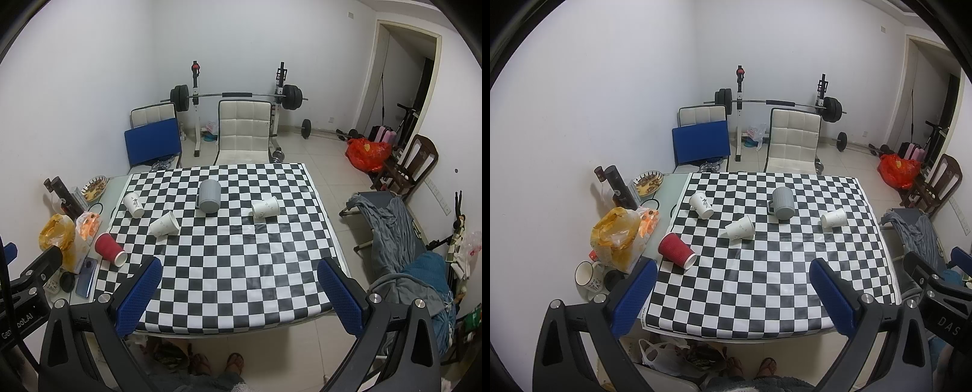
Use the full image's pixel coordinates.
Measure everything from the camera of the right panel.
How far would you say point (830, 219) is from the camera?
0.632m

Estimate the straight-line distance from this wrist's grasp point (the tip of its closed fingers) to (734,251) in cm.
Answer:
51.2

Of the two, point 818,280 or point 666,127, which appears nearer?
point 818,280

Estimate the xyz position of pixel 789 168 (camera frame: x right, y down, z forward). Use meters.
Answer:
(0.462, -0.290, 1.421)

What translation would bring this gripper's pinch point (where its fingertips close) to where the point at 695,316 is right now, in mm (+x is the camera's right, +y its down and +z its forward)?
(-108, 299, 345)

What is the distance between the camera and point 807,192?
0.804 m

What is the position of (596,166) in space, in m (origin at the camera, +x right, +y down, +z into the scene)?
(-0.549, -0.152, 0.590)

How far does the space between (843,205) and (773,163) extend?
32.19 inches

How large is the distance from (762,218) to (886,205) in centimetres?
197.3

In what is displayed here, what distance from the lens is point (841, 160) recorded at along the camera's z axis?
2.254 metres

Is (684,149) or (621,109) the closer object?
(621,109)

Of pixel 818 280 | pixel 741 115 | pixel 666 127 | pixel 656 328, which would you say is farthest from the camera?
pixel 741 115

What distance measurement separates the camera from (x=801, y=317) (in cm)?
45.5

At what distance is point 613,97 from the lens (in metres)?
0.602

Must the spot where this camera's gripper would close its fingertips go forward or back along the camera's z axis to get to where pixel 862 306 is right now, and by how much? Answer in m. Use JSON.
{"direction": "back", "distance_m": 0.066}

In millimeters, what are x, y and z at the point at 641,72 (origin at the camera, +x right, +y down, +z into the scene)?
(-518, -754, 767)

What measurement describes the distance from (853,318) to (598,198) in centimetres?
82.9

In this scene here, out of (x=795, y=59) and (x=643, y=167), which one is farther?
(x=795, y=59)

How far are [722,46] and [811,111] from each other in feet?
4.734

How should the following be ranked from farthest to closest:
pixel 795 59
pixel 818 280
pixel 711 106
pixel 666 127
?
1. pixel 795 59
2. pixel 711 106
3. pixel 666 127
4. pixel 818 280

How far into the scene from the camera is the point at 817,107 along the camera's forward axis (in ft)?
6.083

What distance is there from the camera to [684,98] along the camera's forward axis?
1.528 m

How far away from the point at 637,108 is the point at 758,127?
1.906 meters

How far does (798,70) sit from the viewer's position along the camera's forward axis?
1.810m

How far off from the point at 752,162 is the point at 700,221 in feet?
5.393

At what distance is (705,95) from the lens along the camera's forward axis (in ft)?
7.047

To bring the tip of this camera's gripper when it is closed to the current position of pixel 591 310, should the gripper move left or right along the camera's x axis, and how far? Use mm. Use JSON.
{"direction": "left", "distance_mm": 68}
